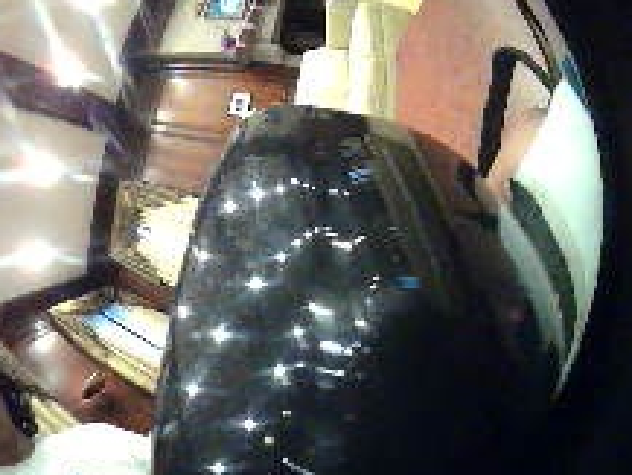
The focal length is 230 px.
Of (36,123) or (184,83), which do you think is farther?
(184,83)

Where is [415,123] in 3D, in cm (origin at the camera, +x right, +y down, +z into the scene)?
(29.7, -29.3, 59.8)

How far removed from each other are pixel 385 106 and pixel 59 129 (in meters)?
3.907

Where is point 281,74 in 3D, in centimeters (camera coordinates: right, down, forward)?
(-32.9, -246.8, 294.9)

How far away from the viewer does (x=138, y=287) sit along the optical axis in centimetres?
328.0

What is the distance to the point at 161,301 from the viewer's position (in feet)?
11.107

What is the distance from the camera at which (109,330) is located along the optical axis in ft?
8.138

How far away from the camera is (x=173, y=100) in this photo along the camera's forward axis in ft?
9.019

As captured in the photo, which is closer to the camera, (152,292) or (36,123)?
(36,123)

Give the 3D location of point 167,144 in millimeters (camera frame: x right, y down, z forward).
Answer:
(-2300, -1540, 2891)

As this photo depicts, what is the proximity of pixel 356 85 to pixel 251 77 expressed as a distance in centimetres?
257.0

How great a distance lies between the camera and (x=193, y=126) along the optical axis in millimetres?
2910

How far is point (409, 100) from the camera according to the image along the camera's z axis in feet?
2.080

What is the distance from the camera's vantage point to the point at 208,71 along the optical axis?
2.751m

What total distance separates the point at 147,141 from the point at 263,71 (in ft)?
7.580

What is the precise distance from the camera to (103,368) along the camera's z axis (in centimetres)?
196.4

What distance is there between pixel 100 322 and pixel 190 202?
2689 mm

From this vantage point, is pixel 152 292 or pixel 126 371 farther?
pixel 152 292

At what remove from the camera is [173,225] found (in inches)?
122.61

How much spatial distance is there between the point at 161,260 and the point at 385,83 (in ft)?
12.576

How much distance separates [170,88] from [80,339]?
175.95 inches
